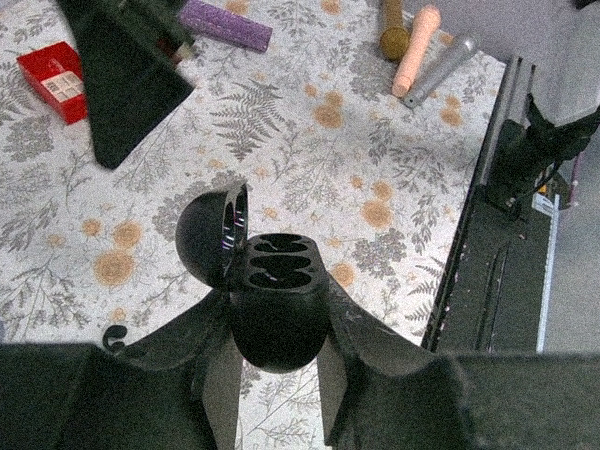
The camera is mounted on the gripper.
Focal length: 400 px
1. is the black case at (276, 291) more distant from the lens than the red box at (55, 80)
No.
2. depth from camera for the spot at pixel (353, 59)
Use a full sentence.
The camera sees the spot at pixel (353, 59) at a depth of 0.690 metres.
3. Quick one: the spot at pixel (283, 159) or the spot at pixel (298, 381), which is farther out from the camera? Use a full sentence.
Of the spot at pixel (298, 381) and the spot at pixel (283, 159), the one farther from the camera is the spot at pixel (283, 159).
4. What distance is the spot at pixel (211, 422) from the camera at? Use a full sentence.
From where the picture was taken, the spot at pixel (211, 422) is about 0.078 metres away.
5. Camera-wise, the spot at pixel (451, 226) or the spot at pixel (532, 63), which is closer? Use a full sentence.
Of the two, the spot at pixel (451, 226) and the spot at pixel (532, 63), the one nearest the camera is the spot at pixel (451, 226).
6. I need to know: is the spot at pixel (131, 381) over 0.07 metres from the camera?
No.
